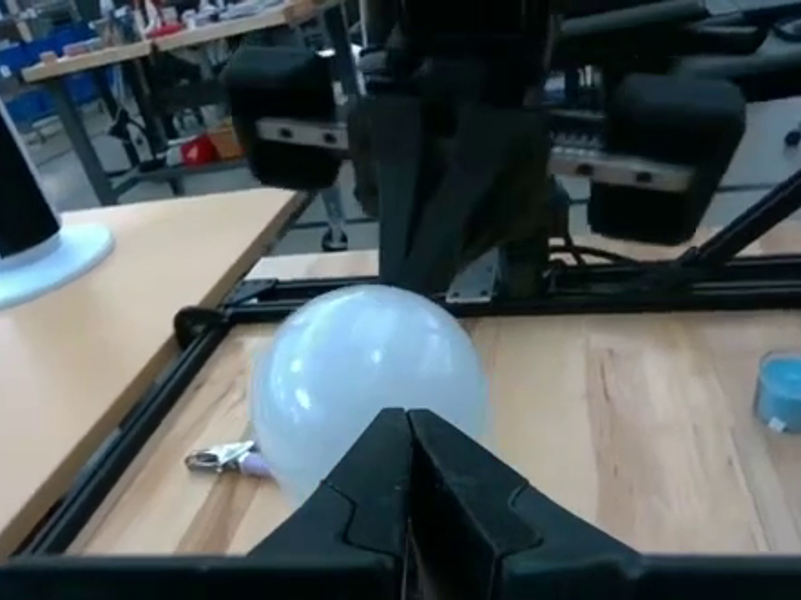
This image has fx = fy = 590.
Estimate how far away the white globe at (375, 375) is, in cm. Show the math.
Physical size ≈ 5.4 cm
Edge pixels: (252, 419), (469, 342)
Size in the image = √((469 - 252)² + (419 - 342)²) = 230 px
Depth = focal length × physical size / size in the image = 590 × 5.4 / 230 = 13.9 cm
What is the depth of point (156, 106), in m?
2.92
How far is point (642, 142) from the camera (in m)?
0.20
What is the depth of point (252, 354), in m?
0.69
